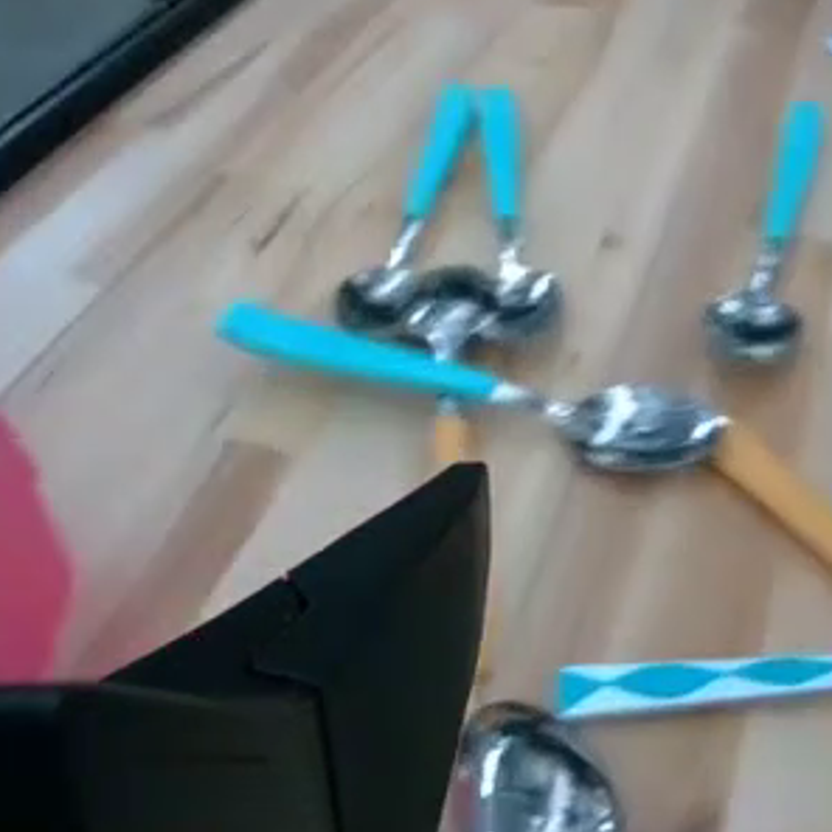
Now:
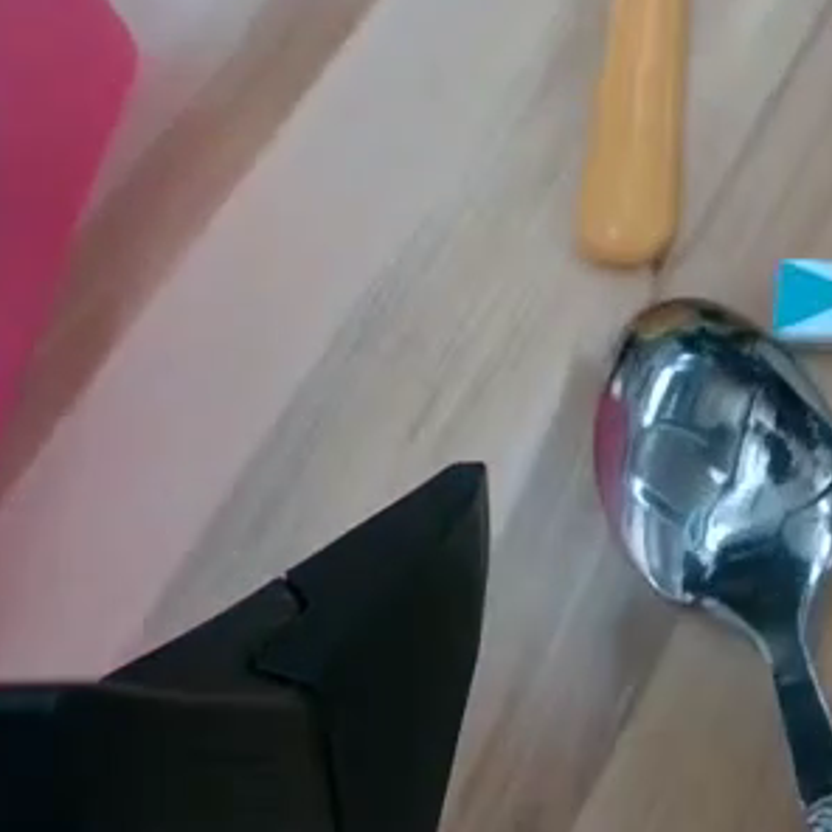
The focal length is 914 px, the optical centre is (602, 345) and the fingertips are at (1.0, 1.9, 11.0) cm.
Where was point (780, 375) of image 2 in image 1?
[565, 743]
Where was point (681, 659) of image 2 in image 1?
out of view
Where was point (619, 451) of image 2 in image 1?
[471, 816]
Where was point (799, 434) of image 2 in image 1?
[584, 782]
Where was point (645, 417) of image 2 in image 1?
[483, 789]
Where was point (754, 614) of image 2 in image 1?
out of view
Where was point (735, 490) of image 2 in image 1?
[546, 830]
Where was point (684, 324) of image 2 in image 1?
[501, 718]
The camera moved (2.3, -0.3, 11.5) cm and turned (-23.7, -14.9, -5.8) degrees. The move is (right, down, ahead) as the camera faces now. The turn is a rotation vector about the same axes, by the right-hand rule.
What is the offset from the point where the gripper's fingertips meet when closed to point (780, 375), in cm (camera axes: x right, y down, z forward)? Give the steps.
Same point in image 1: (565, 743)
Lens distortion: small, but the point shifts too little to triangulate reliably
Depth ~ 15.4 cm
Right of the camera = (x - centre x) * depth / focal length = (780 - 602) * 15.4 / 914 = 3.0 cm
Down from the camera = (y - centre y) * depth / focal length = (375 - 345) * 15.4 / 914 = 0.5 cm
Offset = (right, down, depth) - fingertips = (3.0, 0.5, 15.4) - (1.0, 1.9, 11.0) = (2.0, -1.4, 4.4) cm
Between the fingers? no
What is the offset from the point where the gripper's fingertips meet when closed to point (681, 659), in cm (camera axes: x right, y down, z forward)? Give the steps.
Same point in image 1: out of view, so can't triangulate
Depth ~ 15.0 cm
Right of the camera = (x - centre x) * depth / focal length = (681 - 602) * 15.0 / 914 = 1.3 cm
Down from the camera = (y - centre y) * depth / focal length = (659 - 345) * 15.0 / 914 = 5.2 cm
Offset = (right, down, depth) - fingertips = (1.3, 5.2, 15.0) - (1.0, 1.9, 11.0) = (0.3, 3.3, 4.0) cm
Between the fingers? no
